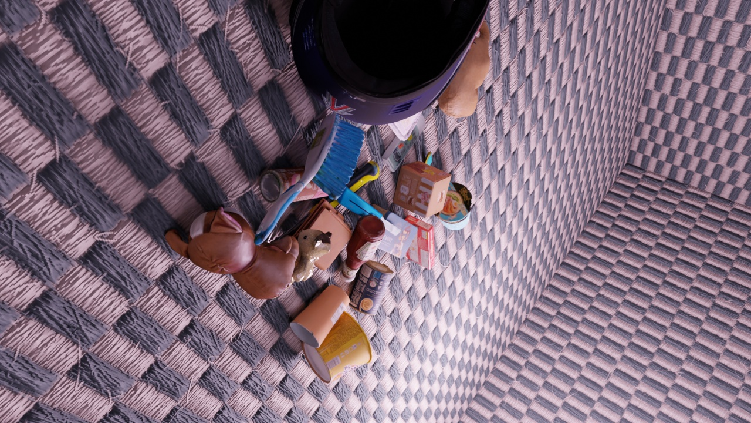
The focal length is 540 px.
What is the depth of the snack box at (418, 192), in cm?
123.7
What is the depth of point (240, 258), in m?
0.757
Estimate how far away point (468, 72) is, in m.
1.154
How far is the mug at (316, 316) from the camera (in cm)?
114.6
